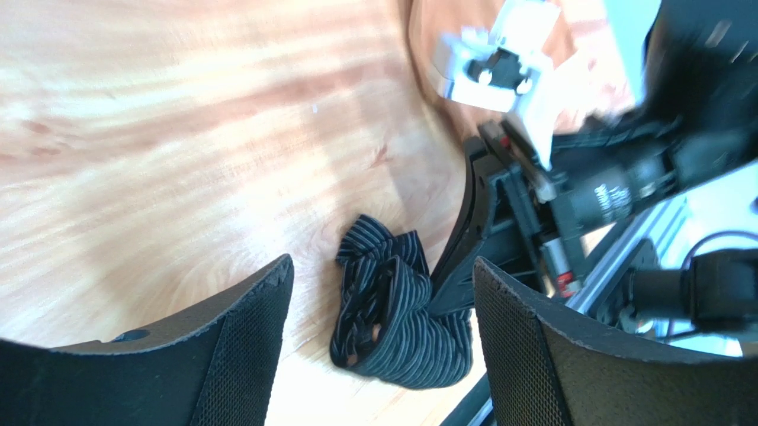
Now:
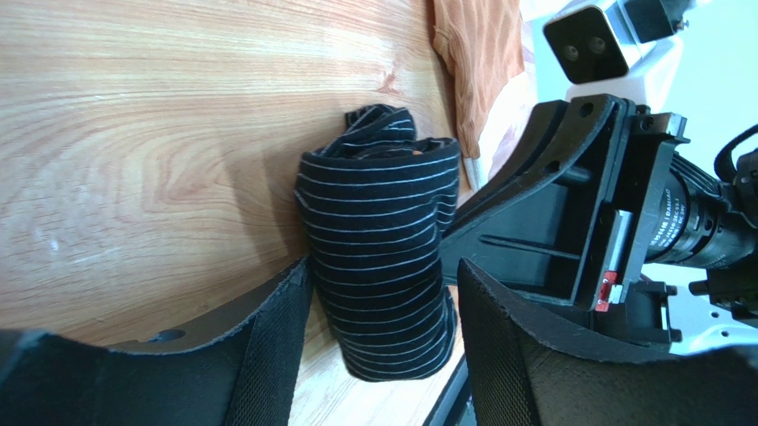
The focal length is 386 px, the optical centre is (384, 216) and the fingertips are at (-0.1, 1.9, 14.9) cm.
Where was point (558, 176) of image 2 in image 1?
[486, 235]
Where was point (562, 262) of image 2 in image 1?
[525, 277]
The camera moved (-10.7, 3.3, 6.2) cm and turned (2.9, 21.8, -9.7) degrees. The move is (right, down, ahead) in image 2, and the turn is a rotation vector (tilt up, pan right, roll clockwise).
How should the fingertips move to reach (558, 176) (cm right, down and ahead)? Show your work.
In image 1: (486, 235)
Lens distortion: small
Corrected for the turn = (486, 235) rotated by (-2.9, -21.8, 9.7) degrees = (331, 258)
Parallax in x = 331 - 558 = -227 px
Pixels from centre = 331 - 384 = -53 px
Depth = (focal length * move right - pixels from centre * move ahead) / parallax = (386 * (-10.7) - (-53) * 6.2) / (-227) = (-4130.2 - (-328.6)) / (-227) = -3801.6 / (-227) = 16.7 cm
Right of the camera = (x - centre x) * depth / focal length = (558 - 384) * 16.7 / 386 = 7.5 cm
Down from the camera = (y - centre y) * depth / focal length = (176 - 216) * 16.7 / 386 = -1.7 cm
From the fingertips = (right, down, depth) - fingertips = (7.5, -1.7, 16.7) - (-0.1, 1.9, 14.9) = (7.6, -3.6, 1.8) cm
Is that point where the fingertips would close? no
